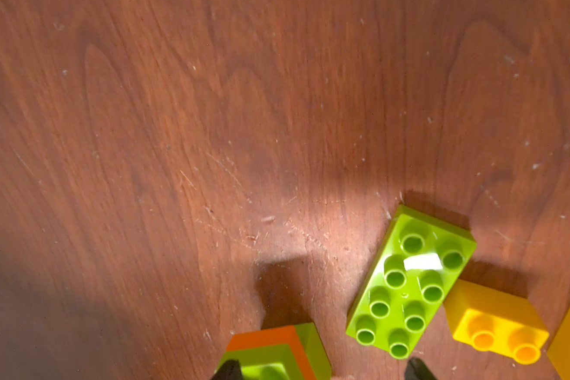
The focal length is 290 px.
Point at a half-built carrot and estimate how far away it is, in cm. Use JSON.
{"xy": [278, 352], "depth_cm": 11.9}
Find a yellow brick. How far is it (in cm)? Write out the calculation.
Position in the image: (497, 321)
Endpoints: (486, 351), (504, 292)
Apparent size = √((504 - 486)² + (351 - 292)²) = 62 px
Actual size ≈ 2.5 cm
Distance from the camera = focal length × actual size / apparent size = 290 × 2.5 / 62 = 11.7 cm
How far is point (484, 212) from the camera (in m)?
0.117
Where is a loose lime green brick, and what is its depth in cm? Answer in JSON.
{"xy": [411, 280], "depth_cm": 11.9}
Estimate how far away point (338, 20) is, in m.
0.101
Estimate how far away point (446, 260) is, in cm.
11.4
